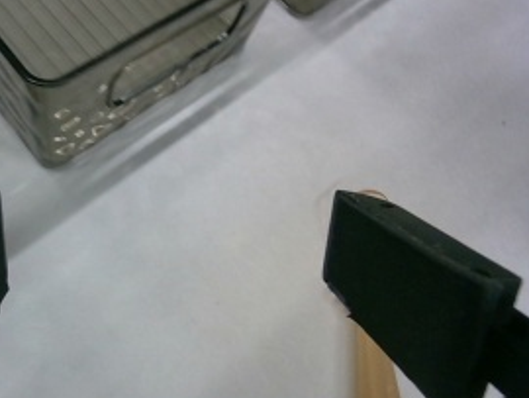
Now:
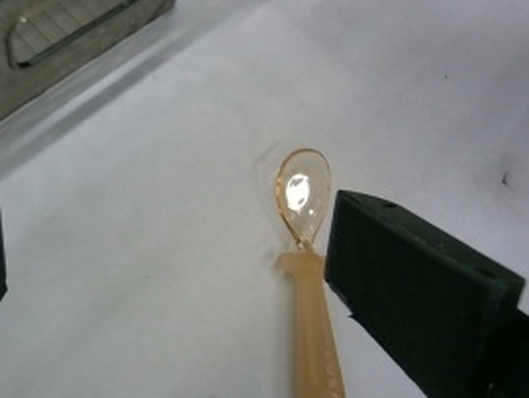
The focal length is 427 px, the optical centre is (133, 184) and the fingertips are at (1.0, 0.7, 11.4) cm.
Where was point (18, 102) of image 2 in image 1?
[103, 133]
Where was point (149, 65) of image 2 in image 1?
[220, 102]
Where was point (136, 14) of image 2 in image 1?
[211, 57]
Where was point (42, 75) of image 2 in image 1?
[127, 110]
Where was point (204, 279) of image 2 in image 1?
[270, 307]
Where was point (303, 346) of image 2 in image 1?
[365, 379]
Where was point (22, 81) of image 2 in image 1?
[112, 116]
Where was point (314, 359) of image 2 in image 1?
[375, 391]
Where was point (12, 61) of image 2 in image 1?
[110, 100]
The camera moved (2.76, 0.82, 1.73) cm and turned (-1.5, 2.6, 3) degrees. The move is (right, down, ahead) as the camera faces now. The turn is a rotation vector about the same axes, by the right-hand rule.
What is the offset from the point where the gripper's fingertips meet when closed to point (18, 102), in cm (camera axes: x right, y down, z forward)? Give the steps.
Same point in image 1: (103, 133)
Lens distortion: small
Without the rotation = (103, 133) rotated by (1.5, -2.6, -3) degrees = (80, 124)
Disparity in x = 80 - 18 = 62 px
Pixels from centre = 80 - 133 = -53 px
Depth = (focal length · move right - pixels from centre · move ahead) / disparity = (427 · 2.76 - (-53) · 1.73) / 62 = (1178.52 - (-91.69)) / 62 = 1270.21 / 62 = 20.5 cm
Right of the camera = (x - centre x) · depth / focal length = (18 - 133) · 20.5 / 427 = -5.5 cm
Down from the camera = (y - centre y) · depth / focal length = (102 - 184) · 20.5 / 427 = -3.9 cm
Offset = (right, down, depth) - fingertips = (-5.5, -3.9, 20.5) - (1.0, 0.7, 11.4) = (-6.5, -4.6, 9.1) cm
Between the fingers? no
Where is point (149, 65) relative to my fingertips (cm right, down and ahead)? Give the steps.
Same point in image 1: (220, 102)
Lens distortion: small
Without the rotation = (220, 102) rotated by (1.5, -2.6, -3) degrees = (196, 87)
Disparity in x = 196 - 149 = 47 px
Pixels from centre = 196 - 133 = 63 px
Depth = (focal length · move right - pixels from centre · move ahead) / disparity = (427 · 2.76 - 63 · 1.73) / 47 = (1178.52 - 108.99) / 47 = 1069.53 / 47 = 22.8 cm
Right of the camera = (x - centre x) · depth / focal length = (149 - 133) · 22.8 / 427 = 0.9 cm
Down from the camera = (y - centre y) · depth / focal length = (65 - 184) · 22.8 / 427 = -6.4 cm
Offset = (right, down, depth) - fingertips = (0.9, -6.4, 22.8) - (1.0, 0.7, 11.4) = (-0.1, -7.1, 11.4) cm
Between the fingers? no
